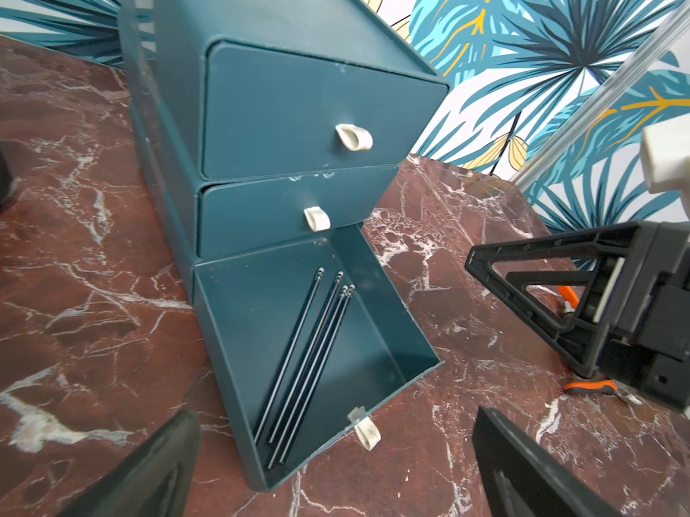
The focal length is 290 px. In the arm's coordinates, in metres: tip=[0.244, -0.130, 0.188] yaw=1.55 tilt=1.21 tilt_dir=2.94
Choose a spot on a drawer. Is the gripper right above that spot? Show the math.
Drawer: pixel (252, 214)
Spot straight below the gripper: (250, 468)
Offset right in the image ≈ -0.039 m
Offset up in the image ≈ 0.136 m
Image right, in the arm's axes = (cos(yaw), sin(yaw)) = (cos(1.55), sin(1.55)) = (0.021, 1.000)
Image up, in the arm's axes = (-sin(yaw), cos(yaw)) = (-1.000, 0.021)
Move = offset right * image right + offset up * image up = -0.039 * (0.021, 1.000) + 0.136 * (-1.000, 0.021) = (-0.137, -0.036) m
New position = tip + move = (0.244, -0.130) + (-0.137, -0.036) = (0.107, -0.166) m
Distance to move = sqrt((-0.137)^2 + (-0.036)^2) = 0.142 m
Lined up (within 0.02 m)? 0.142 >= 0.02, so no
